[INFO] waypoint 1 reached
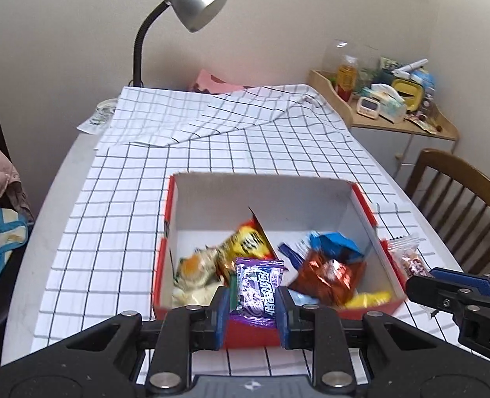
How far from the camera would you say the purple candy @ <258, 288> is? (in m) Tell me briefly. Roughly 0.151 m.
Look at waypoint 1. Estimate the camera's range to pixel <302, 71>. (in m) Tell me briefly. Looks like 1.065 m.
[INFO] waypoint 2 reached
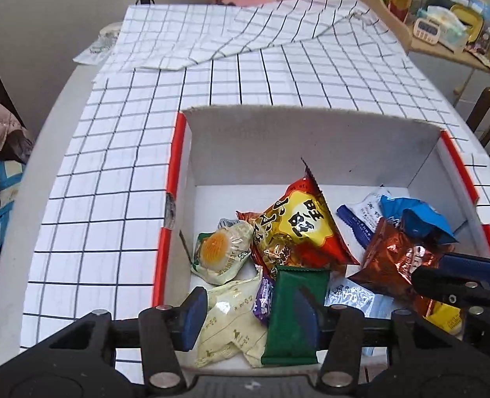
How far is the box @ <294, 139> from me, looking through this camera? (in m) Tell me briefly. About 0.288 m.
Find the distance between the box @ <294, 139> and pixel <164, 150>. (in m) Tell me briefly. I'd say 0.177 m.
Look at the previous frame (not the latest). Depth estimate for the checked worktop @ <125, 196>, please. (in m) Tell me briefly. 0.516 m, roughly.
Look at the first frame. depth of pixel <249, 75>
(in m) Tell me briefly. Estimated at 1.038 m.
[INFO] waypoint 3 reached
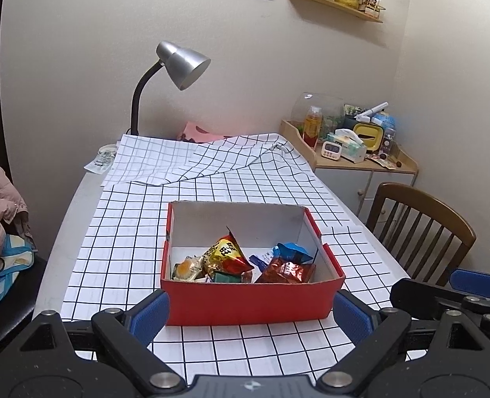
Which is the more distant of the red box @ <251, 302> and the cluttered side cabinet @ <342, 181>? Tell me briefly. The cluttered side cabinet sits farther back.
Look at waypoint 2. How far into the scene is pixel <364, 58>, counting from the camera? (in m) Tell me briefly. 0.560 m or so.
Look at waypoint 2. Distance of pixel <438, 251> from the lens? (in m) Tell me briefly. It's about 0.236 m away.
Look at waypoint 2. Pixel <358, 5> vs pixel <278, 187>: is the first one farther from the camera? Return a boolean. true
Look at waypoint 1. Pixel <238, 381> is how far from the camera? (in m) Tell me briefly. Looks like 0.057 m.
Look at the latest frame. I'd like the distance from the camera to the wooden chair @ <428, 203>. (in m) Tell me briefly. Roughly 0.982 m from the viewpoint.
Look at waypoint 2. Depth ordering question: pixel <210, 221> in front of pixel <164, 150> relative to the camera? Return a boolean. true
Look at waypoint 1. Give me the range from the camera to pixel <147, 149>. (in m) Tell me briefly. Its depth is about 0.648 m.
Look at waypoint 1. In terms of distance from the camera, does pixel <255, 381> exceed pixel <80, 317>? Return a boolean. false
